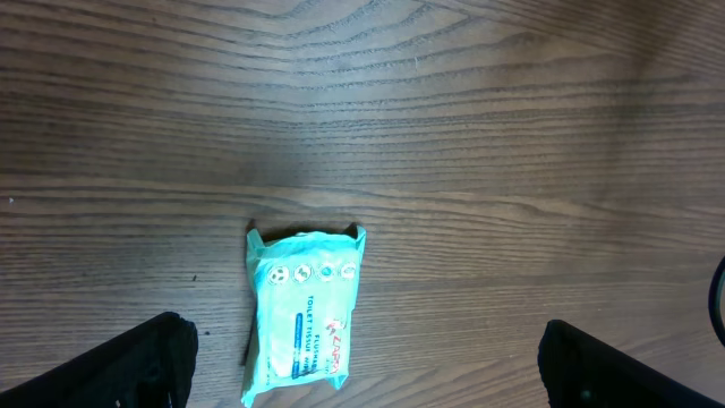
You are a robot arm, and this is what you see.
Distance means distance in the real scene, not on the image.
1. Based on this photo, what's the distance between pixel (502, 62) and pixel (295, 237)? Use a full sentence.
The distance from pixel (502, 62) to pixel (295, 237) is 7.3 inches.
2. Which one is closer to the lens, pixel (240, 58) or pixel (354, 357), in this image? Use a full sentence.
The nearer to the camera, of pixel (240, 58) and pixel (354, 357), is pixel (240, 58).
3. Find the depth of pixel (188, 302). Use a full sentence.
The camera is separated from pixel (188, 302) by 9.3 inches.
